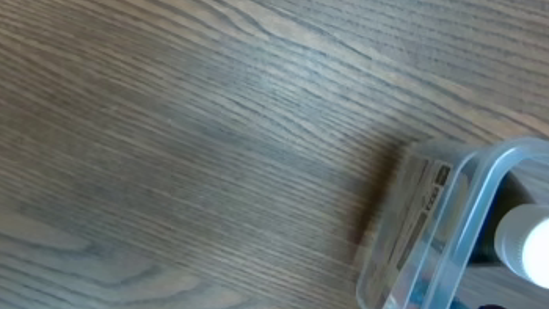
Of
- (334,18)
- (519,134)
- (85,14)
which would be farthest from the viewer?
(519,134)

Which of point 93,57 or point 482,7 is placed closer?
point 93,57

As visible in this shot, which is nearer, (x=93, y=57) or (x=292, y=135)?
(x=93, y=57)

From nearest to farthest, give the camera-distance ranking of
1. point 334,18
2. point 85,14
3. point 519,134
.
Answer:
1. point 85,14
2. point 334,18
3. point 519,134

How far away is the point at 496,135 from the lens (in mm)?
320

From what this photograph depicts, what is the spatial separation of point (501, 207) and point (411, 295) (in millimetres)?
56

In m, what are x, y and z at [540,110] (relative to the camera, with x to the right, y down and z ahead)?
(0.159, -0.027, 0.323)

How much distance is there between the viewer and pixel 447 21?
30.5cm

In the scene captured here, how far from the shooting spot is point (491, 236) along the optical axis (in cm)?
22.4

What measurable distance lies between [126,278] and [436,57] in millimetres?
223

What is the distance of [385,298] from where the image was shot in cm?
26.2

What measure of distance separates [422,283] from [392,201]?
0.079m

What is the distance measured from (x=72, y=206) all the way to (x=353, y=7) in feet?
0.645

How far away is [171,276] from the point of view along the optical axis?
298 millimetres

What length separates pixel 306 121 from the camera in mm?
299

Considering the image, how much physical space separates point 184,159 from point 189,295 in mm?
82

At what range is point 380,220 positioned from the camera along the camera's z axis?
316 millimetres

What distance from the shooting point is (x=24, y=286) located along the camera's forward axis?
0.932 ft

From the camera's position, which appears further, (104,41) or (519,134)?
(519,134)

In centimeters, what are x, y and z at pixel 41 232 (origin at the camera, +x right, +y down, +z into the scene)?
(-13.4, 4.5, 28.1)

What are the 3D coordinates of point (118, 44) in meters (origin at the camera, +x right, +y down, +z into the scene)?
(-0.087, -0.061, 0.274)

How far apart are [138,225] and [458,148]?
195 mm

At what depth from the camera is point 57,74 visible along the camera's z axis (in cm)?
27.1
